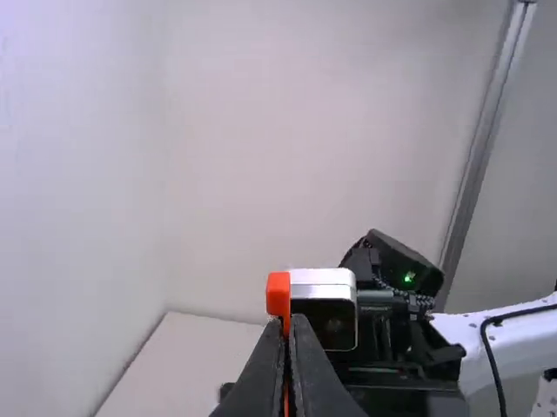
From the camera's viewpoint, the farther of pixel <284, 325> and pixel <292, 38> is pixel <292, 38>.
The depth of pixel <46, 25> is 18.9 inches.
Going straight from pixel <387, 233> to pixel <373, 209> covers 3.1 inches.
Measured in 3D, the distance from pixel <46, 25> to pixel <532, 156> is 40.5 inches.
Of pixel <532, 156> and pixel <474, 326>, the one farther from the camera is pixel <532, 156>.
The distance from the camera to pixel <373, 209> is 36.2 inches.
